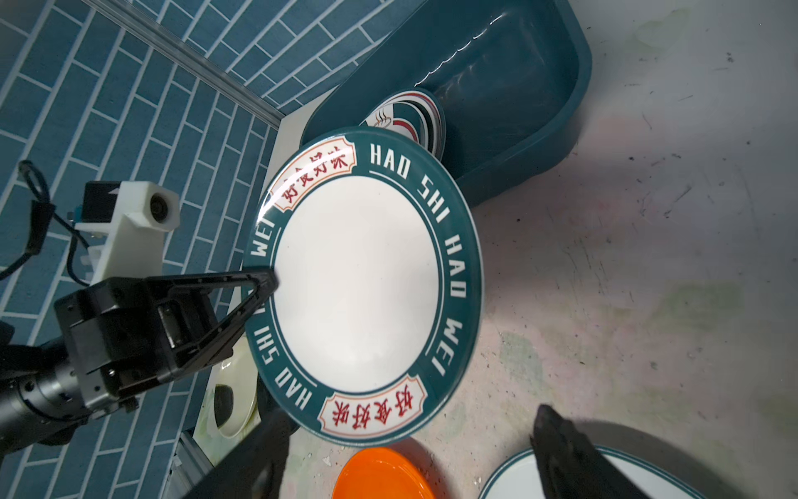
Prompt: From the wrist camera's view, toward which side should the teal plastic bin located at (x=500, y=58) be moved to get in line with the gripper?
(a) left
(b) right
Response: (a) left

Prompt: Is the lettered plate located at (x=361, y=335) at a larger or smaller distance from the camera than the teal plastic bin located at (x=500, y=58)? Select farther or closer.
(a) farther
(b) closer
Response: (b) closer

Prompt: Toward the lettered plate located at (x=361, y=335), does the teal plastic bin located at (x=500, y=58) need to move up or down in the image?
(a) up
(b) down
Response: (b) down

